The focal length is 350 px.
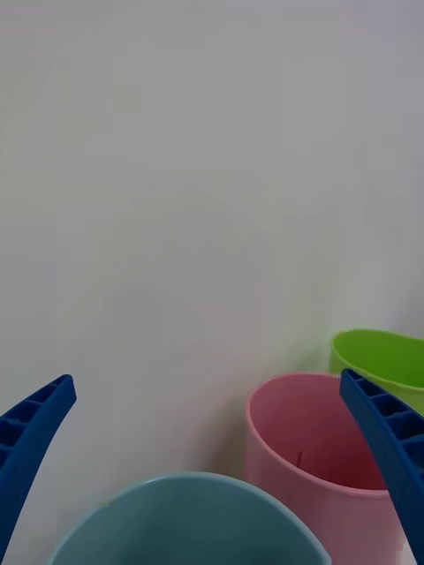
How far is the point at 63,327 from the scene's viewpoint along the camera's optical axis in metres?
0.246

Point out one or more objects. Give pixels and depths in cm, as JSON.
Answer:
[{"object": "pink bin", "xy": [309, 460], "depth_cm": 41.6}]

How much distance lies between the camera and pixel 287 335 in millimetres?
446

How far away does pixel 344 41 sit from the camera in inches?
14.74

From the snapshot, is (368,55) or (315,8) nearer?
(315,8)

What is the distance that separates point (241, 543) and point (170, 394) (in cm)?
13.4

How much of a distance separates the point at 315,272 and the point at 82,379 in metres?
0.314

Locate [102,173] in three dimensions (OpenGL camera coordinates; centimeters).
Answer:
(-7.4, 7.6, -23.7)

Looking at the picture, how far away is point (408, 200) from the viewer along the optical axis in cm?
59.7

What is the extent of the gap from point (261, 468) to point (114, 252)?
8.40 inches

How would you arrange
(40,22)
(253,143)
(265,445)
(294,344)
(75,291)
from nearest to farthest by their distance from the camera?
(40,22)
(75,291)
(265,445)
(253,143)
(294,344)

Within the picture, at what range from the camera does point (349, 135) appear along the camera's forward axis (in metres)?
0.426

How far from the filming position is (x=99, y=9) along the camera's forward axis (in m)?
0.211

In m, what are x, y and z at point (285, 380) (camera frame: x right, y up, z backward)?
(0.085, -0.108, -0.392)

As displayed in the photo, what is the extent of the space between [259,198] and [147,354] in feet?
0.609

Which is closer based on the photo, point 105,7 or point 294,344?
point 105,7

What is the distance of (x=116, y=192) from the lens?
247 mm

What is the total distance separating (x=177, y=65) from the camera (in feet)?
0.835
